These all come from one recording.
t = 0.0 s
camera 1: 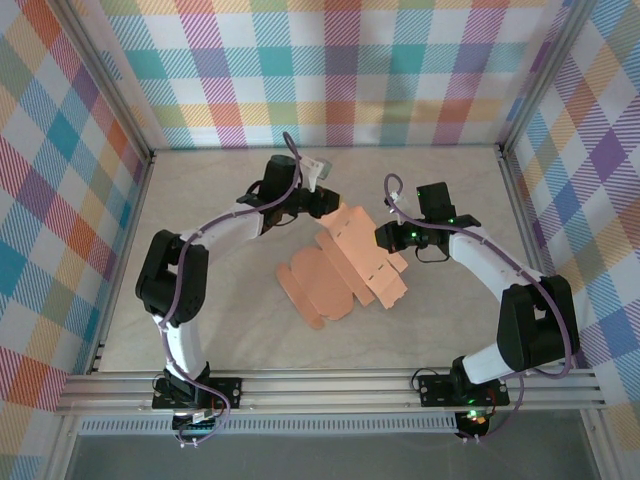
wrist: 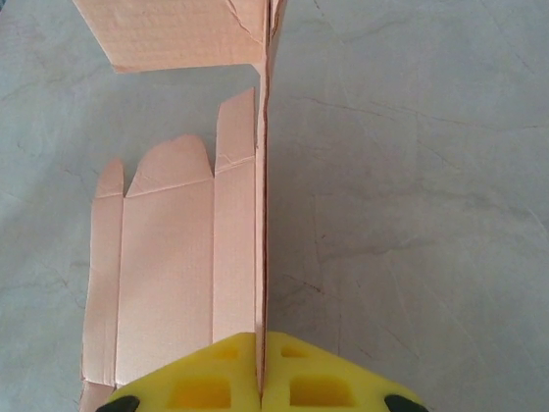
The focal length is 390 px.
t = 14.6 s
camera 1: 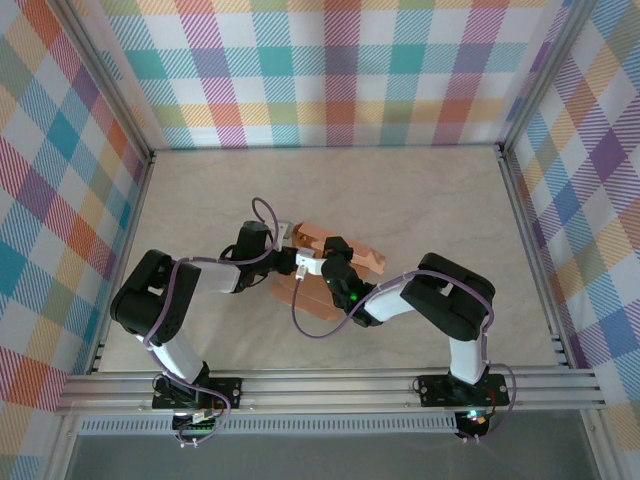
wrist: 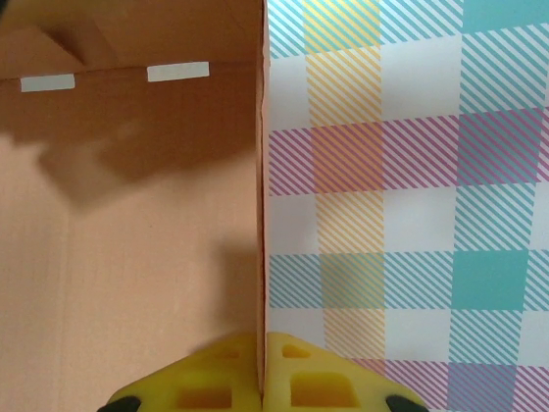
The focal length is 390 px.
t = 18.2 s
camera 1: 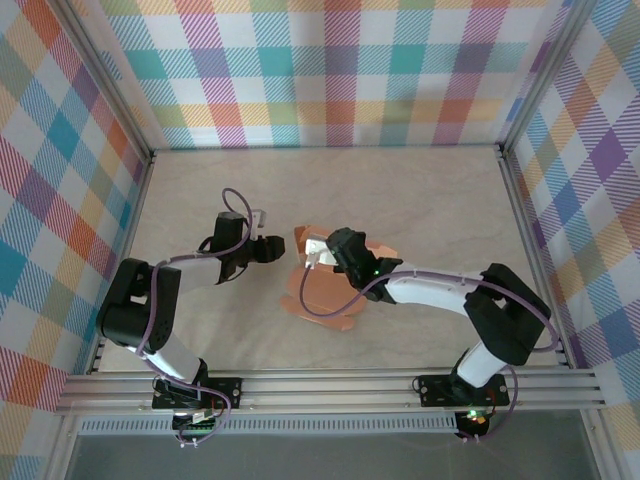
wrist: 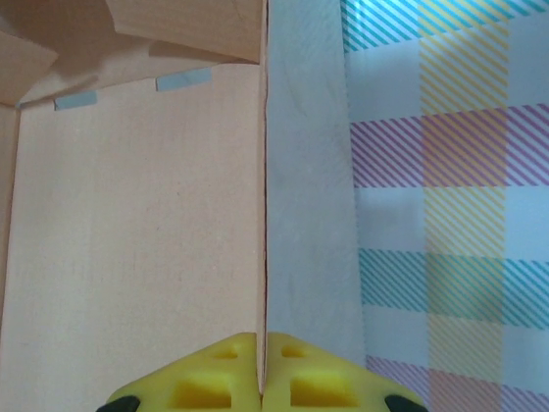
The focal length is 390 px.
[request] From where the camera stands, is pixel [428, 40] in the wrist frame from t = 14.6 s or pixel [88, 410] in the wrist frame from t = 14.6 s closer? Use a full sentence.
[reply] Of the two, pixel [428, 40] in the wrist frame from t = 14.6 s and pixel [88, 410] in the wrist frame from t = 14.6 s, the one nearest the camera is pixel [88, 410] in the wrist frame from t = 14.6 s.
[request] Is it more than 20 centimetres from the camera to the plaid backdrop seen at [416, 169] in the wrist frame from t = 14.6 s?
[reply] Yes
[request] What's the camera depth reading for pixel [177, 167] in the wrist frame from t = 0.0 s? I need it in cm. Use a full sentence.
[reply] By my estimate, pixel [177, 167] in the wrist frame from t = 0.0 s is 29.4 centimetres from the camera.
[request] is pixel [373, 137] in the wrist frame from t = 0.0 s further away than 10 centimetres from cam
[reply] Yes
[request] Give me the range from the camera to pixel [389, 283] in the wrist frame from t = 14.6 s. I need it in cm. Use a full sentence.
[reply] The camera's distance to pixel [389, 283] in the wrist frame from t = 14.6 s comes out to 54.1 centimetres.
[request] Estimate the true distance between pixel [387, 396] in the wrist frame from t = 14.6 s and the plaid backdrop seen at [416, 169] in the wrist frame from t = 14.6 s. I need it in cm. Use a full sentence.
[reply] The segment joining pixel [387, 396] in the wrist frame from t = 14.6 s and the plaid backdrop seen at [416, 169] in the wrist frame from t = 14.6 s has a length of 46.1 centimetres.
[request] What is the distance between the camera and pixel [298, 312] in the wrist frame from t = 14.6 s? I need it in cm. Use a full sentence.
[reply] Pixel [298, 312] in the wrist frame from t = 14.6 s sits 57.7 centimetres from the camera.
